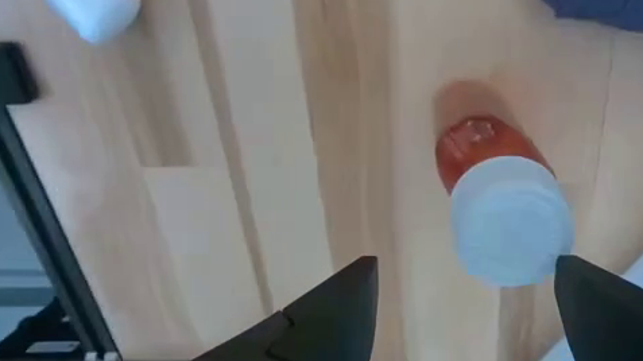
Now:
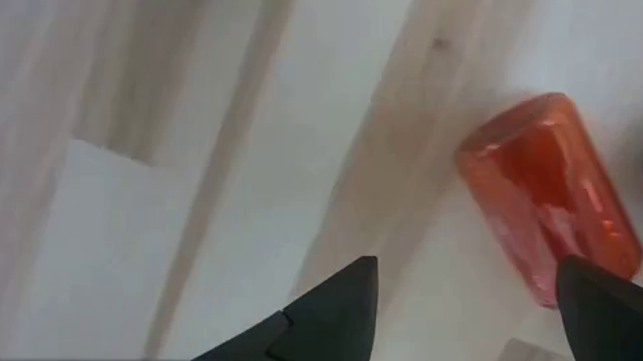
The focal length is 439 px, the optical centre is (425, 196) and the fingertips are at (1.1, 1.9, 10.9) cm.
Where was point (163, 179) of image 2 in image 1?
[206, 172]
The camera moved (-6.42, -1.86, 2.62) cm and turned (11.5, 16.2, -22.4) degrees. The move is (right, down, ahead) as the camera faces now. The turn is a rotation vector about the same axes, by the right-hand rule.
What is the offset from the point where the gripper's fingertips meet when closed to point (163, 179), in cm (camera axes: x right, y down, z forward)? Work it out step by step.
Same point in image 1: (206, 172)
Lens distortion: small
Without the rotation = (206, 172) rotated by (-11.5, -16.2, 22.4) degrees = (42, 137)
Shift in x = 42 - 163 = -121 px
Pixels from centre = 42 - 425 = -383 px
Depth = (focal length * move right - pixels from centre * move ahead) / shift = (439 * (-6.42) - (-383) * 2.62) / (-121) = (-2818.38 - (-1003.46)) / (-121) = -1814.92 / (-121) = 15.0 cm
Right of the camera = (x - centre x) * depth / focal length = (163 - 425) * 15.0 / 439 = -9.0 cm
Down from the camera = (y - centre y) * depth / focal length = (179 - 196) * 15.0 / 439 = -0.6 cm
From the fingertips = (right, down, depth) - fingertips = (-9.0, -0.6, 15.0) - (1.1, 1.9, 10.9) = (-10.1, -2.5, 4.1) cm
Is that point where the fingertips would close? no
